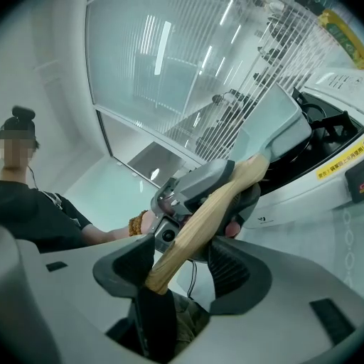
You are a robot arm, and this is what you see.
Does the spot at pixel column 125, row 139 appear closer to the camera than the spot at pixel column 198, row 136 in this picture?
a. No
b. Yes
a

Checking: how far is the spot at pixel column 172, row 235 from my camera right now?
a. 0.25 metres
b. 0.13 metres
b

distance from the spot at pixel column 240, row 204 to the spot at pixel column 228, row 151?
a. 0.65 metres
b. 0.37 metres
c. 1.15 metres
a

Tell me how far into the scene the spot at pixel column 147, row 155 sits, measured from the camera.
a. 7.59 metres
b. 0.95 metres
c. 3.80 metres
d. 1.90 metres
d

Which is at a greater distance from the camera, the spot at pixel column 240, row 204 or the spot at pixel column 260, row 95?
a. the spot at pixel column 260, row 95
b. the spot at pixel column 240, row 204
a

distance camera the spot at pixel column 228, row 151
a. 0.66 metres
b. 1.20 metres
a

